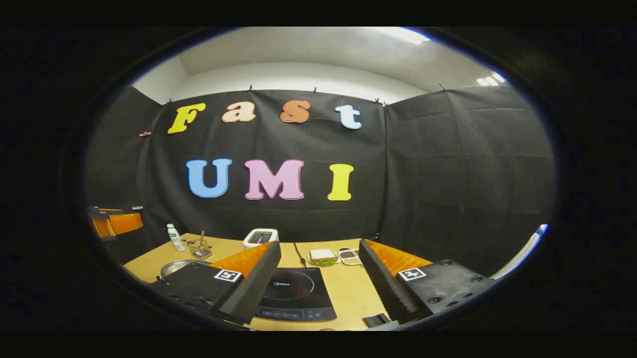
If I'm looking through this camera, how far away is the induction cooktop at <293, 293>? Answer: 13.2 in
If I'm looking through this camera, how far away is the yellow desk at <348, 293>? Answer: 14.2 in
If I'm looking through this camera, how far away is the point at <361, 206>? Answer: 38.7 in
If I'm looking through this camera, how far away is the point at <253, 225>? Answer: 33.1 in
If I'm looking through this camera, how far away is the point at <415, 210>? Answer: 31.5 in
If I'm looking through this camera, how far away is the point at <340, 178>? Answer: 36.6 in
